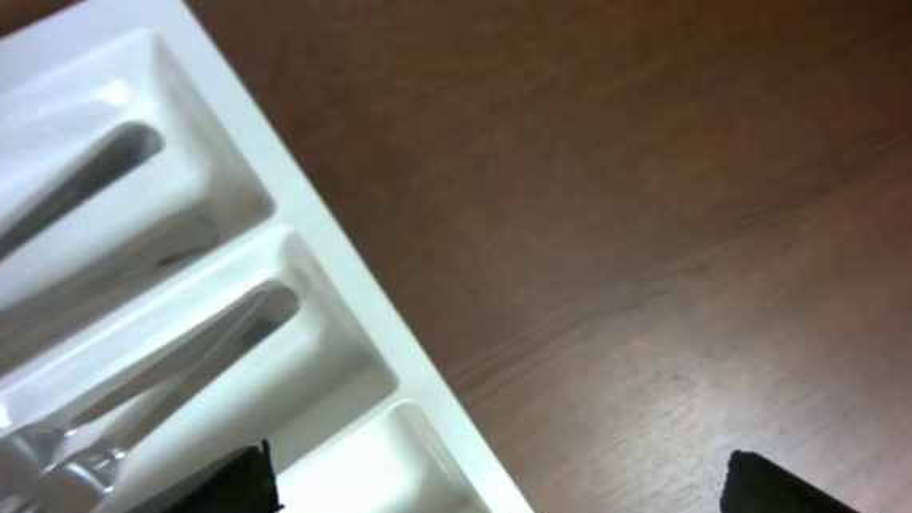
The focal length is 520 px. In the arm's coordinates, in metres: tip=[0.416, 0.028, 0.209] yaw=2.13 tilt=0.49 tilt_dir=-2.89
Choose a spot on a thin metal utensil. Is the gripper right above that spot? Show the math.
Thin metal utensil: pixel (74, 486)
Where the gripper would land: (437, 358)
Error right in the picture ≈ -0.184 m
Error up in the picture ≈ -0.063 m
Picture right, in the arm's axes = (cos(yaw), sin(yaw)) = (cos(2.13), sin(2.13)) = (-0.531, 0.848)
Picture up, in the arm's axes = (-sin(yaw), cos(yaw)) = (-0.848, -0.531)
Move = error right × picture right + error up × picture up = -0.184 × (-0.531, 0.848) + (-0.063) × (-0.848, -0.531) = (0.151, -0.123) m
Goal = tip + move = (0.416, 0.028) + (0.151, -0.123) = (0.567, -0.095) m
Distance to move = √(0.151² + (-0.123)²) = 0.195 m
Lined up (within 0.02 m)? 0.195 ≥ 0.02, so no
